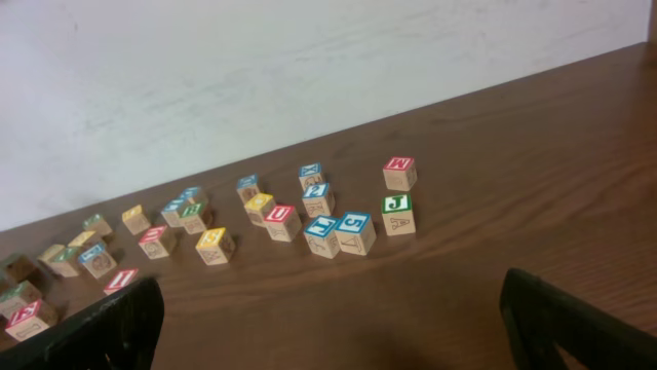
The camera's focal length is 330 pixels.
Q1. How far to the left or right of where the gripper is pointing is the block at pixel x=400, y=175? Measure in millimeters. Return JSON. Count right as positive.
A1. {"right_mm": 88}

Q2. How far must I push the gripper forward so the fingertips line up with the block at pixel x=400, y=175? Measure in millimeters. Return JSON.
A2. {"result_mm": 296}

